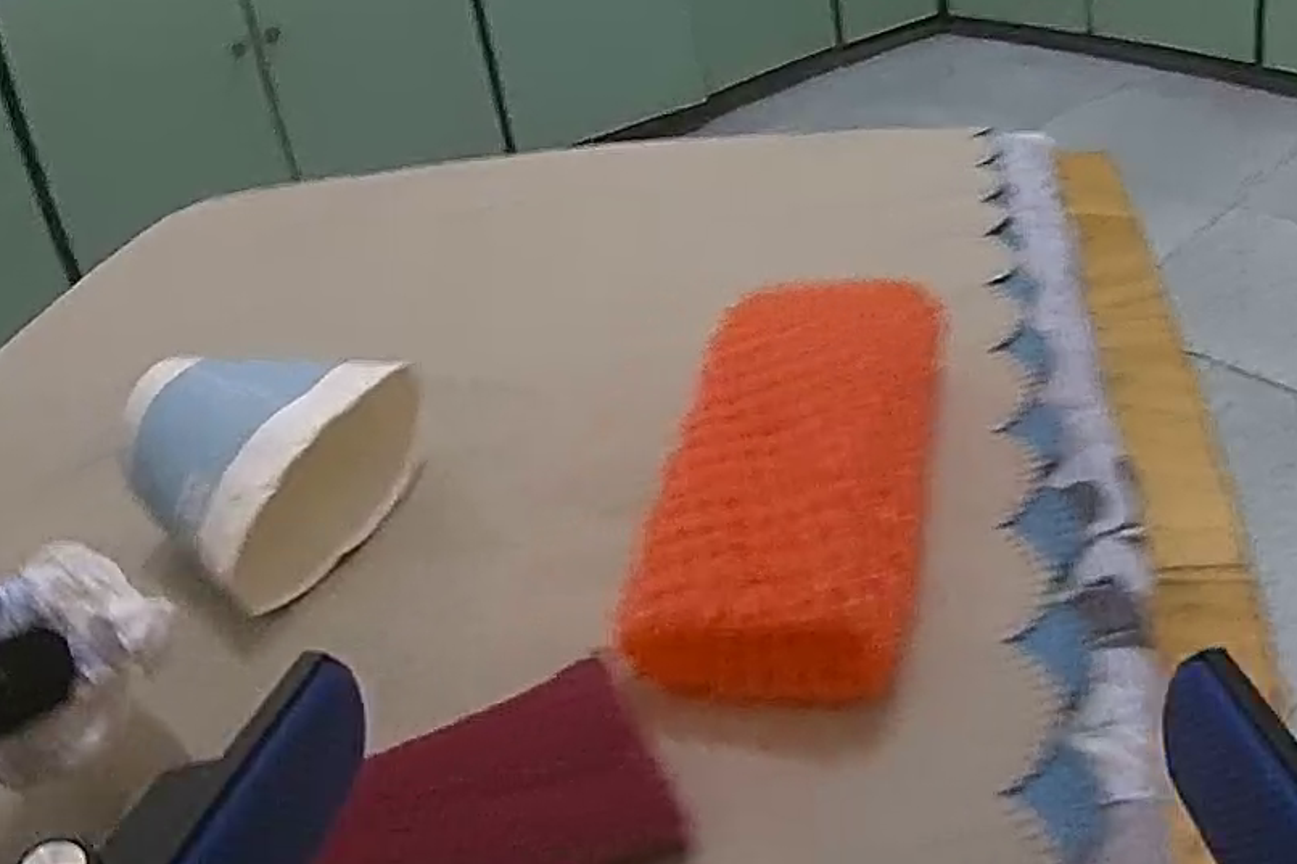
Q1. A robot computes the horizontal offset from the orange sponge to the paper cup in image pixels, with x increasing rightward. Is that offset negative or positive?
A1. Negative.

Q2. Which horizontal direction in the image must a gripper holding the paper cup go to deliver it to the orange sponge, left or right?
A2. Right.

